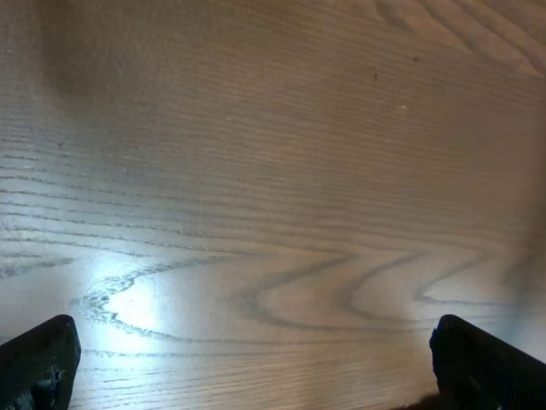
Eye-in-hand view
Tell me: pixel (60, 203) or pixel (297, 284), which is nearer the camera? The closer one is pixel (60, 203).
Checking: how far is pixel (520, 257) from pixel (60, 203)? Estimated: 48.4 centimetres.
From the camera's viewpoint, is pixel (273, 25) closer in than pixel (520, 257)? (Y/N) Y.
